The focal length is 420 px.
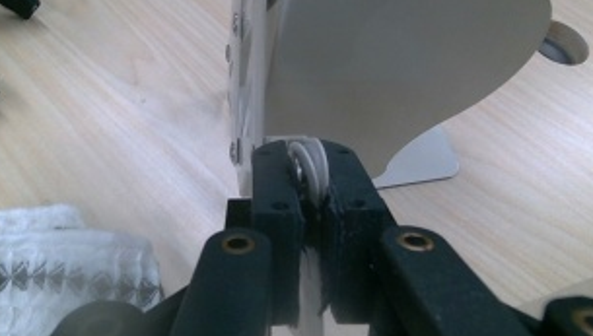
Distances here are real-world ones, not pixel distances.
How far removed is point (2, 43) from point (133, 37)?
8.6cm

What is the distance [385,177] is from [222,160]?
0.101 m

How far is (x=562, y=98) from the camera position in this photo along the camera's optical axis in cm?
32.3

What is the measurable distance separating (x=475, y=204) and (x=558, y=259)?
0.054 metres

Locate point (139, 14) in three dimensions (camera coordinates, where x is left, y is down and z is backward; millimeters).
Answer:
(115, -113, -296)

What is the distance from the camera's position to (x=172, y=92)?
270 millimetres

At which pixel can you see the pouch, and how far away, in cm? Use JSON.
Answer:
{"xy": [34, 305], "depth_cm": 17.7}

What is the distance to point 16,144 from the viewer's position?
236 millimetres

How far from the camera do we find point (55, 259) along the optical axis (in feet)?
0.595

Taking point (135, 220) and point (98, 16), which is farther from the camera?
point (98, 16)

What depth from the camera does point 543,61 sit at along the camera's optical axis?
339mm

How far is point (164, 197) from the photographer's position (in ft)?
0.775

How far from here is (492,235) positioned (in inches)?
10.26

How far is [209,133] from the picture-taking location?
0.260m

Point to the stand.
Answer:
(393, 43)

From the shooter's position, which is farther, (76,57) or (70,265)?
(76,57)

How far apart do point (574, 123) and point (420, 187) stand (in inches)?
5.33

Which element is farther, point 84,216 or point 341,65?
point 84,216

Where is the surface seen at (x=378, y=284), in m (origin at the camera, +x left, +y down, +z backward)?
(-0.015, 0.022, -0.081)
